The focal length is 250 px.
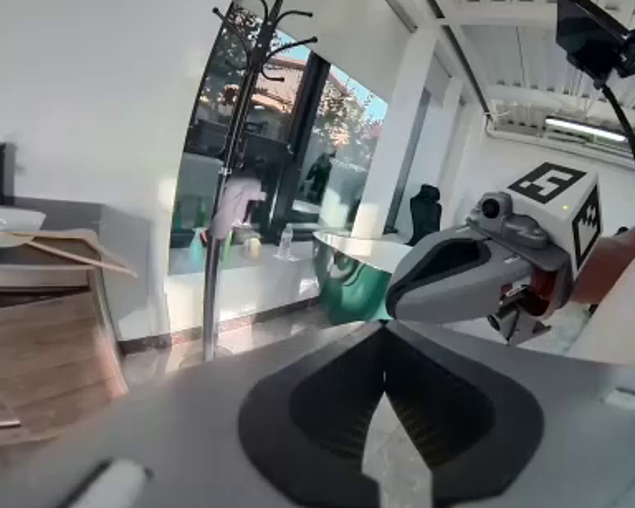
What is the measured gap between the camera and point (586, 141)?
2047 millimetres

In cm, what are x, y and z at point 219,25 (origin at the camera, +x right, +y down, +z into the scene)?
(-47.1, -89.2, 77.6)

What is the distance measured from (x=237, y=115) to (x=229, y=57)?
2.187 ft

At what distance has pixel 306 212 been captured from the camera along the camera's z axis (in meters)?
1.955

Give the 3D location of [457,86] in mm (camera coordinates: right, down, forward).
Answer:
(1618, -2000, 2241)

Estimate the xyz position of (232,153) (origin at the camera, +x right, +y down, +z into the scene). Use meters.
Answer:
(-0.315, -0.344, 0.852)

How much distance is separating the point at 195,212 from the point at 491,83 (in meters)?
3.910

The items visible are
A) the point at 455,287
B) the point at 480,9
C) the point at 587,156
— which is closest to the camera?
the point at 455,287

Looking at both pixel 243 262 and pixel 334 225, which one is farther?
pixel 334 225

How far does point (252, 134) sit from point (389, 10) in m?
1.549

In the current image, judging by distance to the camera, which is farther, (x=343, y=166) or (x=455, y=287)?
(x=343, y=166)

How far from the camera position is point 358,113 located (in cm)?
179.2

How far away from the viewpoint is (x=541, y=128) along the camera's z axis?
2561mm

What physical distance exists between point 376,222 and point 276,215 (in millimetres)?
916

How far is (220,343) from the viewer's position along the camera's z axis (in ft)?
4.780

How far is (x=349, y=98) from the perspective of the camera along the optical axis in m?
1.672

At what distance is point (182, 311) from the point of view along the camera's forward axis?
1.297m

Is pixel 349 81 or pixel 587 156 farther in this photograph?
pixel 587 156

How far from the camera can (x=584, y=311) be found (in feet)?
7.876

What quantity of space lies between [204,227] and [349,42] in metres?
1.610

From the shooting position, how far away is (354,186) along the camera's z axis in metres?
2.182

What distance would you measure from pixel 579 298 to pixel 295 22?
67.44 inches

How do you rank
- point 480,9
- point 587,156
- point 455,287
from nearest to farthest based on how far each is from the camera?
point 455,287, point 480,9, point 587,156
